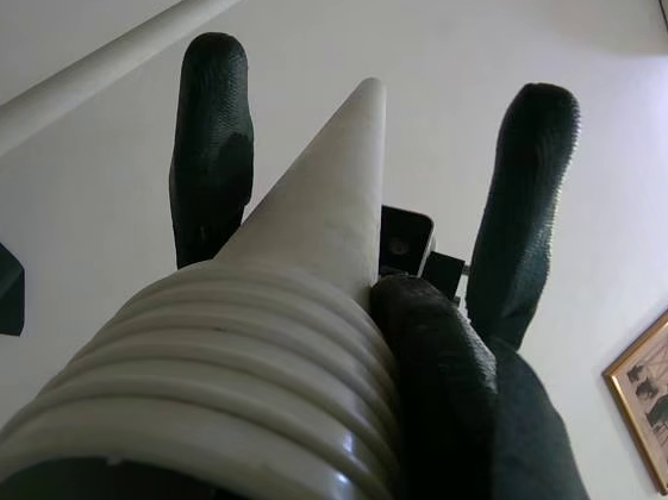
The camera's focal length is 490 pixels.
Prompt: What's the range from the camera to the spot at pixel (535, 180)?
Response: roughly 0.106 metres

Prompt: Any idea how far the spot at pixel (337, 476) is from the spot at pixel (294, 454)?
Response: roughly 0.007 metres

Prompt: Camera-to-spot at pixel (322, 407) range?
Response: roughly 0.065 metres

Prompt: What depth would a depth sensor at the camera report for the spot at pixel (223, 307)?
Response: roughly 0.073 metres

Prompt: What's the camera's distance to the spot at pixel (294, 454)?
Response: roughly 0.060 metres

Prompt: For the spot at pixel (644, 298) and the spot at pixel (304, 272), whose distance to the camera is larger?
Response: the spot at pixel (644, 298)

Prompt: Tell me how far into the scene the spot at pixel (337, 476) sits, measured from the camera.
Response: roughly 0.062 metres

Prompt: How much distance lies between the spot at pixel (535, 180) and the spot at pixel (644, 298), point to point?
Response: roughly 1.100 metres

